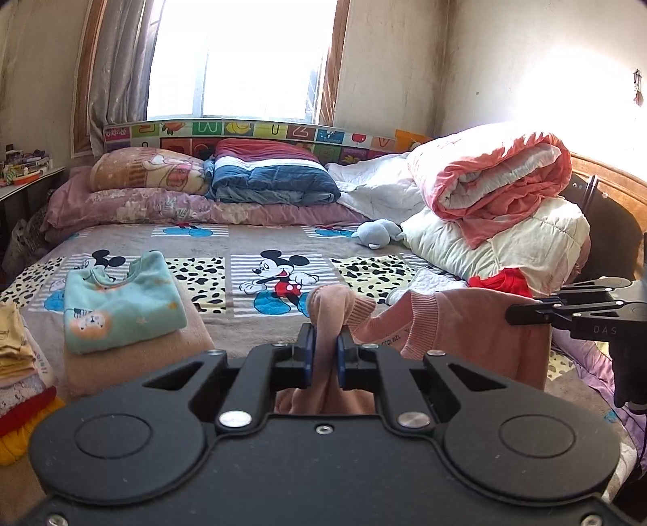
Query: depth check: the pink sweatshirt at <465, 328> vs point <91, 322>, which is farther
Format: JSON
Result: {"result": "point <91, 322>"}
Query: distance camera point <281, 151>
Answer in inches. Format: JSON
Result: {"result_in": 57.6}
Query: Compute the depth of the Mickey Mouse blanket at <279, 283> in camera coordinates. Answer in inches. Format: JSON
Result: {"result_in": 32.3}
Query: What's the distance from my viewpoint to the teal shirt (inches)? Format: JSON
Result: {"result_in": 13.8}
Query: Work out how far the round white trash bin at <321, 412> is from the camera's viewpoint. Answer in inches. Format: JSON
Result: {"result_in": null}
